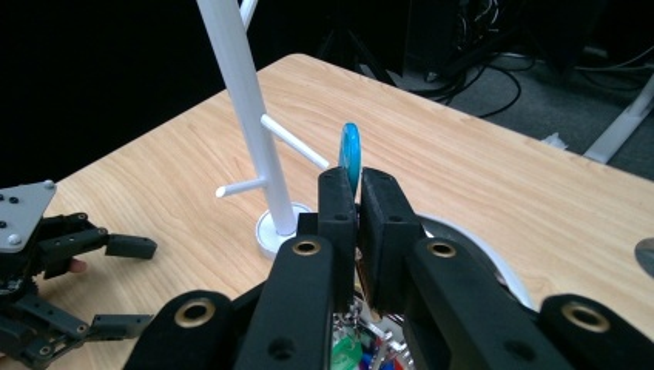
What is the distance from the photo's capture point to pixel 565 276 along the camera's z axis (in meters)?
0.260

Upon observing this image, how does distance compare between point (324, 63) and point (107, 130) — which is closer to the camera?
point (324, 63)

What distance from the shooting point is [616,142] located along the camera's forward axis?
1187 millimetres

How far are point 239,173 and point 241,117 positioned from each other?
182 millimetres

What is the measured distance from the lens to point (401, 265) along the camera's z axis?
3.18 inches

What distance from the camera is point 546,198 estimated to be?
1.026 feet

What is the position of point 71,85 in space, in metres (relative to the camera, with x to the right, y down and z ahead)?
(-0.739, -0.288, 0.965)

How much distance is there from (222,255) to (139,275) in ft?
0.263

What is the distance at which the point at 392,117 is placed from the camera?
0.425 m

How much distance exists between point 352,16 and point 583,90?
3.539ft

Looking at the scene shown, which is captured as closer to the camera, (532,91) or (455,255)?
(455,255)

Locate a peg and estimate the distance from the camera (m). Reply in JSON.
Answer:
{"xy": [295, 142], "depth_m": 0.220}

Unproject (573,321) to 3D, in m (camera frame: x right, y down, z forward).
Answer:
(0.041, 0.023, 0.055)

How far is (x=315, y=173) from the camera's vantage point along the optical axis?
1.236ft

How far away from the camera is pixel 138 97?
1.088 m

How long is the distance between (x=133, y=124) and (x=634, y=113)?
1819mm

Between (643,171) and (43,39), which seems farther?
(643,171)

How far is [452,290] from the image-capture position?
60 mm
